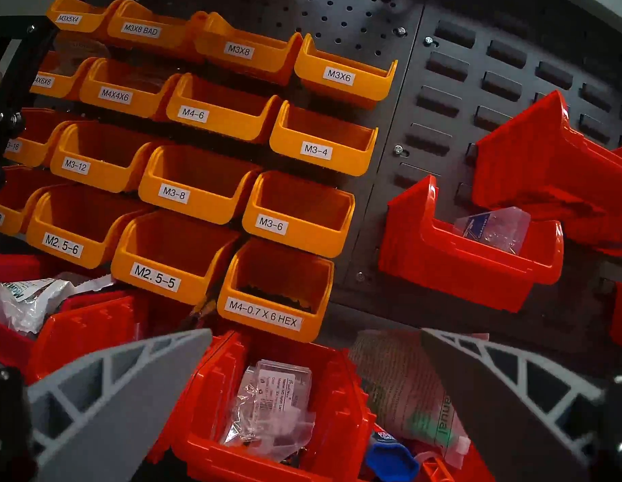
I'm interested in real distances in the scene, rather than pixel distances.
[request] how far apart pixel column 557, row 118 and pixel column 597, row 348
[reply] Around 0.322 meters.
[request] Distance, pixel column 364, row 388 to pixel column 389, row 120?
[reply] 0.291 meters
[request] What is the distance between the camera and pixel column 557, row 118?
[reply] Roughly 0.219 meters.
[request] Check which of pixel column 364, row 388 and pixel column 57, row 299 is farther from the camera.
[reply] My answer is pixel column 364, row 388.
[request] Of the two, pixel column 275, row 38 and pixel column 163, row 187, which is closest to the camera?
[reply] pixel column 163, row 187
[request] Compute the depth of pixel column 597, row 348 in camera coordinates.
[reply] Approximately 0.359 meters.
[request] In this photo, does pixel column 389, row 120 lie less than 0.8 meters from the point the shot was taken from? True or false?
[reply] true
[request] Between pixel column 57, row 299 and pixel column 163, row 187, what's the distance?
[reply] ~0.128 meters
